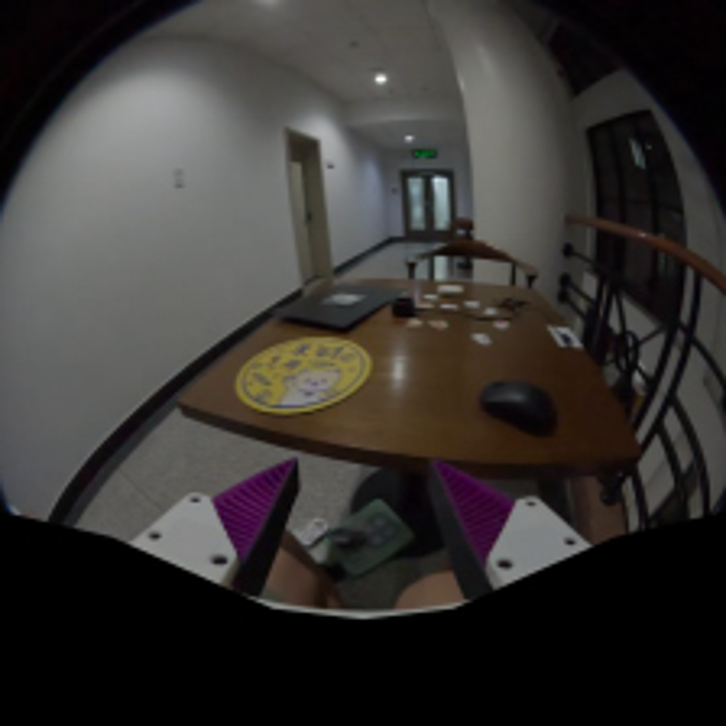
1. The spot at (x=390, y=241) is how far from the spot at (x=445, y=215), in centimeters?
~157.6 cm.
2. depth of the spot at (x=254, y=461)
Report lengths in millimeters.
~1214 mm.
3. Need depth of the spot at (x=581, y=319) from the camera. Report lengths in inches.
~46.5 in.
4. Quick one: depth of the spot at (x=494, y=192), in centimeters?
~139.5 cm.
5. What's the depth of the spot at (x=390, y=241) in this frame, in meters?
~6.786 m.
